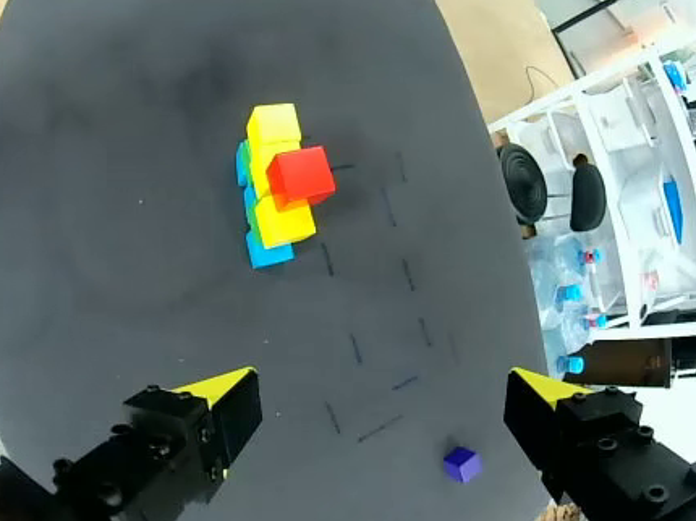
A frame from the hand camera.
The arm nudges the purple cube @ (462, 463) directly toward the red cube @ (300, 177). In which image direction does the purple cube @ (462, 463) move, right or left?
Left.
If the red cube @ (300, 177) were moved to exactly where the purple cube @ (462, 463) is, would it look smaller in the photo?
Yes.
Flicking between left and right images of a stereo camera here, which would appear to jump less: the yellow cube @ (290, 225) or the purple cube @ (462, 463)?
The purple cube.
If the red cube @ (300, 177) is tapped gently on its right side as the camera sees it, so it shifts a bit, are the purple cube @ (462, 463) and the red cube @ (300, 177) further apart or closer together afterwards?
Further apart.
